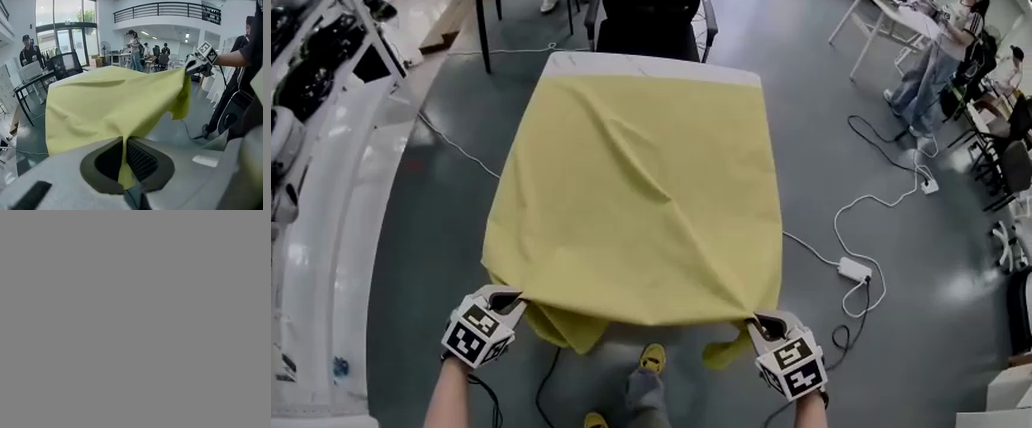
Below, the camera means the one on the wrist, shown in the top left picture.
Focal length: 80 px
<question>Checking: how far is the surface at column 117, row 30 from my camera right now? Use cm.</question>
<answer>I'd estimate 417.1 centimetres.</answer>
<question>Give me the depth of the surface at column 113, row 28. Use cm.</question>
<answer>Its depth is about 381.1 centimetres.</answer>
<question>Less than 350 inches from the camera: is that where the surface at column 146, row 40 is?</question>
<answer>Yes</answer>
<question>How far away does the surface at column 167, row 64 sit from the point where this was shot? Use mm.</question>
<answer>It's roughly 2986 millimetres from the lens.</answer>
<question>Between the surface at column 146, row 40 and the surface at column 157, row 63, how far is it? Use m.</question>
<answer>I get 4.825 metres.</answer>
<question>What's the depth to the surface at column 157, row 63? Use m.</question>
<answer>The depth is 3.151 metres.</answer>
